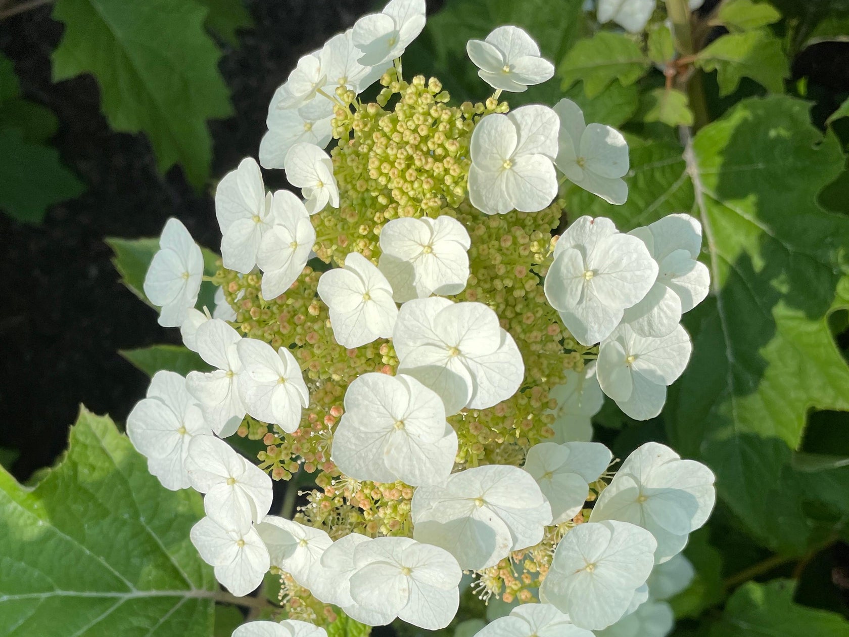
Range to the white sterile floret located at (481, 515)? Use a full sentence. Seen from the camera, the white sterile floret located at (481, 515) lies at a depth of 16.0 in.
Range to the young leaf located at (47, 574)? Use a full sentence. Seen from the camera, the young leaf located at (47, 574) lies at a depth of 20.4 in.
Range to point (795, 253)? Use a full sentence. Seen from the camera, point (795, 253) lies at a depth of 21.6 in.
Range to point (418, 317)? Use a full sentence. Seen from the camera, point (418, 317) lies at a depth of 15.6 in.
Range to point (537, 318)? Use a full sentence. Seen from the camera, point (537, 318) lies at a depth of 16.7 in.
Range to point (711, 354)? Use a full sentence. Seen from the camera, point (711, 354) lies at a depth of 22.2 in.
